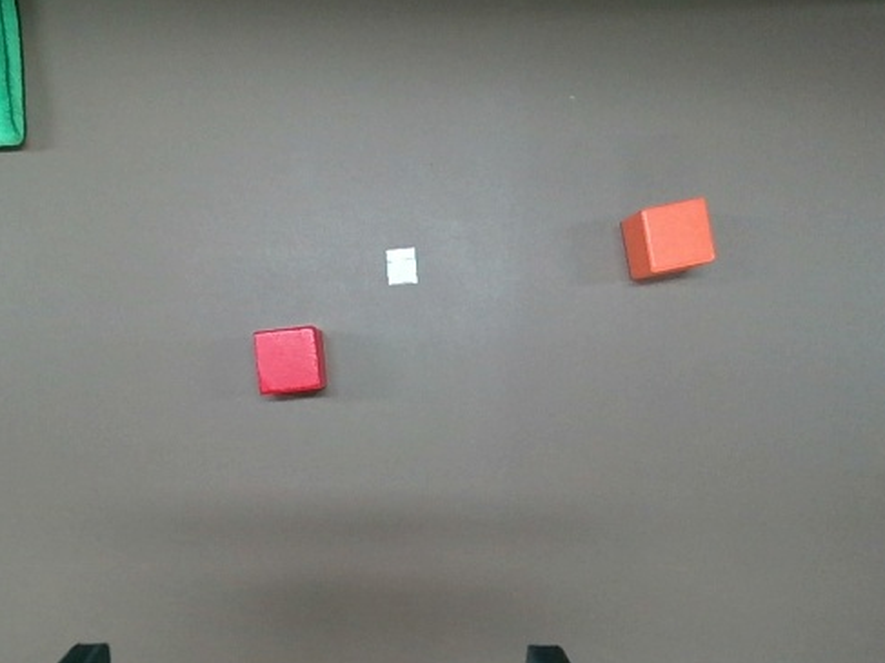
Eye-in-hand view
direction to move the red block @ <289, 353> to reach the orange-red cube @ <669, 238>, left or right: right
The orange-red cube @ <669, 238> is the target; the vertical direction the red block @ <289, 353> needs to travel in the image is up.
